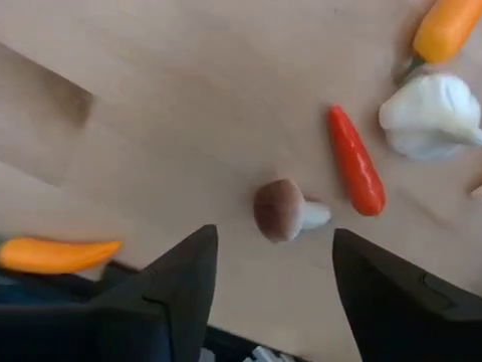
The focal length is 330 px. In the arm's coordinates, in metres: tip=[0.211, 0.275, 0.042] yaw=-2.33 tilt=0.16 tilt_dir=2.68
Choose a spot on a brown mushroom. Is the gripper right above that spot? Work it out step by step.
Brown mushroom: at (278, 210)
Going straight down, the gripper lands at: (269, 190)
Offset right in the image ≈ 0.004 m
Offset up in the image ≈ -0.006 m
Image right, in the arm's axes = (cos(yaw), sin(yaw)) = (cos(-2.33), sin(-2.33)) = (-0.688, -0.725)
Image up, in the arm's axes = (-sin(yaw), cos(yaw)) = (0.725, -0.688)
Move = offset right · image right + offset up · image up = 0.004 · (-0.688, -0.725) + (-0.006) · (0.725, -0.688) = (-0.007, 0.001) m
New position = tip + move = (0.211, 0.275) + (-0.007, 0.001) = (0.204, 0.276) m
Distance to move = √((-0.007)² + 0.001²) = 0.007 m
Lined up (within 0.02 m)? 0.007 < 0.02, so yes
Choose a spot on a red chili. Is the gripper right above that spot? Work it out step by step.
Red chili: at (354, 160)
Going straight down, the gripper lands at: (269, 190)
Offset right in the image ≈ 0.037 m
Offset up in the image ≈ 0.010 m
Image right, in the arm's axes = (cos(yaw), sin(yaw)) = (cos(-2.33), sin(-2.33)) = (-0.688, -0.725)
Image up, in the arm's axes = (-sin(yaw), cos(yaw)) = (0.725, -0.688)
Move = offset right · image right + offset up · image up = 0.037 · (-0.688, -0.725) + 0.010 · (0.725, -0.688) = (-0.018, -0.034) m
New position = tip + move = (0.211, 0.275) + (-0.018, -0.034) = (0.193, 0.241) m
Distance to move = √((-0.018)² + (-0.034)²) = 0.038 m
Lined up (within 0.02 m)? 0.038 ≥ 0.02, so no
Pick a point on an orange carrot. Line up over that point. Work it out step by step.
Orange carrot: at (447, 24)
Going straight down, the gripper lands at: (269, 190)
Offset right in the image ≈ 0.062 m
Offset up in the image ≈ 0.063 m
Image right, in the arm's axes = (cos(yaw), sin(yaw)) = (cos(-2.33), sin(-2.33)) = (-0.688, -0.725)
Image up, in the arm's axes = (-sin(yaw), cos(yaw)) = (0.725, -0.688)
Move = offset right · image right + offset up · image up = 0.062 · (-0.688, -0.725) + 0.063 · (0.725, -0.688) = (0.003, -0.088) m
New position = tip + move = (0.211, 0.275) + (0.003, -0.088) = (0.214, 0.187) m
Distance to move = √(0.003² + (-0.088)²) = 0.088 m
Lined up before moving (within 0.02 m)? 0.088 ≥ 0.02, so no
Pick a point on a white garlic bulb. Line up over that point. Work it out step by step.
White garlic bulb: at (432, 115)
Going straight down, the gripper lands at: (269, 190)
Offset right in the image ≈ 0.060 m
Offset up in the image ≈ 0.032 m
Image right, in the arm's axes = (cos(yaw), sin(yaw)) = (cos(-2.33), sin(-2.33)) = (-0.688, -0.725)
Image up, in the arm's axes = (-sin(yaw), cos(yaw)) = (0.725, -0.688)
Move = offset right · image right + offset up · image up = 0.060 · (-0.688, -0.725) + 0.032 · (0.725, -0.688) = (-0.018, -0.066) m
New position = tip + move = (0.211, 0.275) + (-0.018, -0.066) = (0.193, 0.209) m
Distance to move = √((-0.018)² + (-0.066)²) = 0.068 m
Lined up before moving (within 0.02 m)? 0.068 ≥ 0.02, so no
